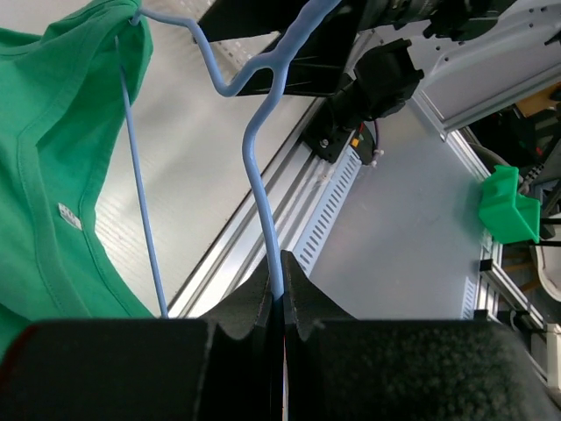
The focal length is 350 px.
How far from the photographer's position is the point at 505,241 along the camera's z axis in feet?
2.64

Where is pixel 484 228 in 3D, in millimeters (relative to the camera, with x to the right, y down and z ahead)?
(476, 30, 805)

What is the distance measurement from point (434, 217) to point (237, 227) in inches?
17.75

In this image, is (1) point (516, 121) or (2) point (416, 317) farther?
(1) point (516, 121)

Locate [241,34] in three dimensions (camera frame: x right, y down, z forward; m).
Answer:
(-0.035, -0.155, 0.292)

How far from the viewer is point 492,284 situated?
2.457ft

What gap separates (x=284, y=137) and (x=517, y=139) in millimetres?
2455

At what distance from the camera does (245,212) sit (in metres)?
0.42

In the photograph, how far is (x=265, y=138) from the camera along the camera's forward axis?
476 millimetres

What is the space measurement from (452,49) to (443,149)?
14.64 inches

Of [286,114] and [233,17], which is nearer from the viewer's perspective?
[233,17]

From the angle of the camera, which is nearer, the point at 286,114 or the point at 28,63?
the point at 28,63

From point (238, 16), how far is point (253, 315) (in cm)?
27.3

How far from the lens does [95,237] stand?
0.30 metres

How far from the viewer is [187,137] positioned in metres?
0.40

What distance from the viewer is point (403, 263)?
23.08 inches

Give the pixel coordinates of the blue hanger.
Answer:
[262, 210]

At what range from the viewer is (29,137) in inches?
9.84
